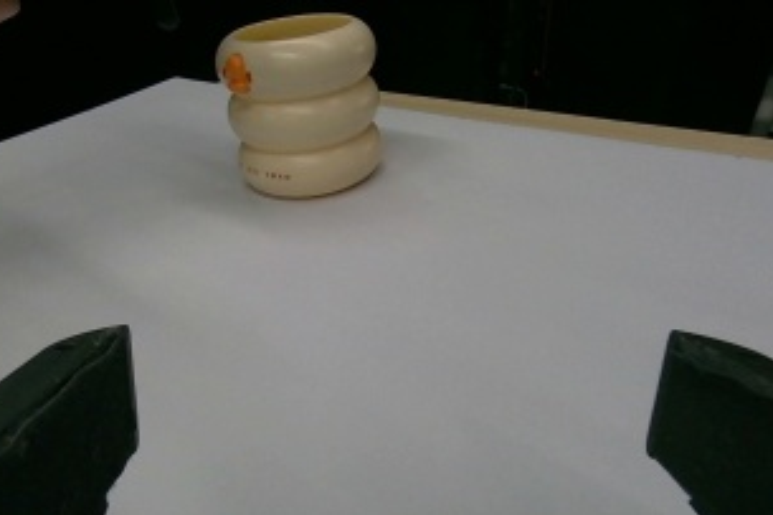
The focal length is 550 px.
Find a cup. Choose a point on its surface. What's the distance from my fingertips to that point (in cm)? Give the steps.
Where the fingertips would meet: at (379, 336), depth ≈ 11.2 cm
Cup: at (295, 62), depth ≈ 31.6 cm
Forward = object depth − fingertip depth = 31.6 − 11.2 = 20.4 cm
Right of the fingertips ≈ -3.2 cm
Down from the fingertips ≈ -14.6 cm
Distance = √(forward² + right² + down²) = √(20.4² + (-3.2)² + (-14.6)²) = 25.3 cm
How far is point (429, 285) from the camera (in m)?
0.279
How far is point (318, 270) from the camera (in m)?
0.303
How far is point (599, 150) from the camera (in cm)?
37.8
